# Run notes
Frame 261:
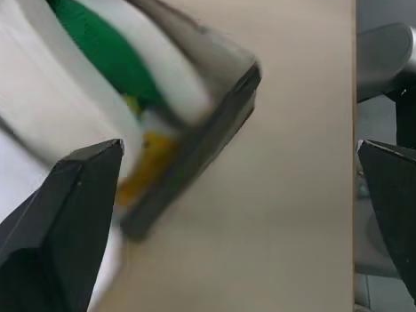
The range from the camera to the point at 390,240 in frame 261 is 0.087 m.
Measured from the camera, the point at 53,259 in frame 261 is 0.063 m away.
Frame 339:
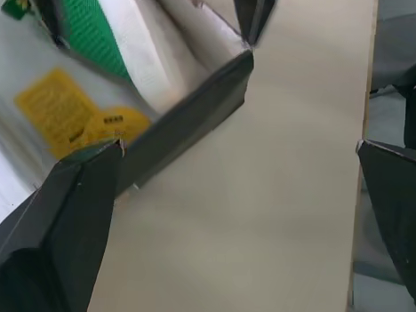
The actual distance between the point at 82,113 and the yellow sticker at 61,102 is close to 0.014 m.
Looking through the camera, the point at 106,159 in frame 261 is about 0.088 m away.
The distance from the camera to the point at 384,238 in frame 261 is 0.090 m.
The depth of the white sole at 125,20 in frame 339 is 0.166 m.
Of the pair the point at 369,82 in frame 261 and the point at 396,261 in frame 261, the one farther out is the point at 369,82 in frame 261.
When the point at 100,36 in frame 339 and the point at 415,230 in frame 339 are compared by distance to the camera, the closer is the point at 415,230 in frame 339.
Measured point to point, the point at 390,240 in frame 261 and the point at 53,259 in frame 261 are 0.077 m apart.
